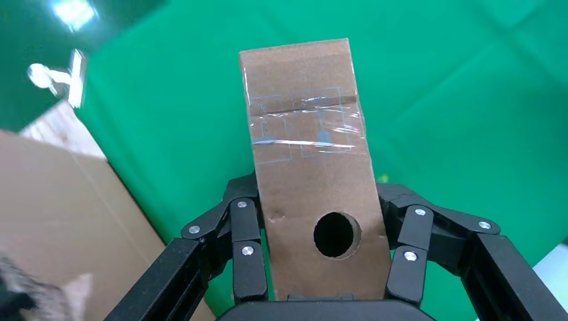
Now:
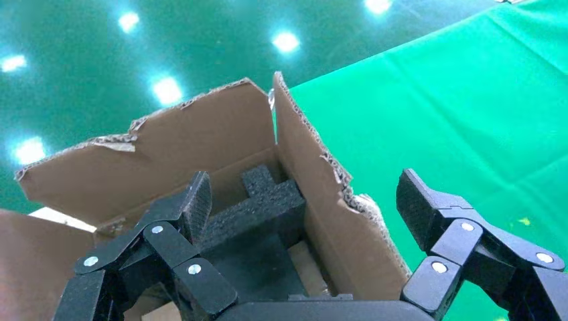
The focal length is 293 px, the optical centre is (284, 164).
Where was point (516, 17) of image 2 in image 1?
out of view
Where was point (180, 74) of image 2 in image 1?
out of view
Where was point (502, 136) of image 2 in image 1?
[368, 76]
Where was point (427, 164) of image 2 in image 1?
hidden
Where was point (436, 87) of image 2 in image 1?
[290, 18]
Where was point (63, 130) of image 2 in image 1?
out of view
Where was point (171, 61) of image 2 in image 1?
out of view
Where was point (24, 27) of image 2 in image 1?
out of view
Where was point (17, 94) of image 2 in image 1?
out of view
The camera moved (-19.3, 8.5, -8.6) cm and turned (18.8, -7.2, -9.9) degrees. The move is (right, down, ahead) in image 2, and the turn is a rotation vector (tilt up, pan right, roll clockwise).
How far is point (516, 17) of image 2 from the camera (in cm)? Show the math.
Match in image 1: out of view, so can't triangulate
Depth ≈ 60.3 cm
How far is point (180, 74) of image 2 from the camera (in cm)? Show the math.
Match in image 1: out of view, so can't triangulate
Depth ≈ 55.3 cm
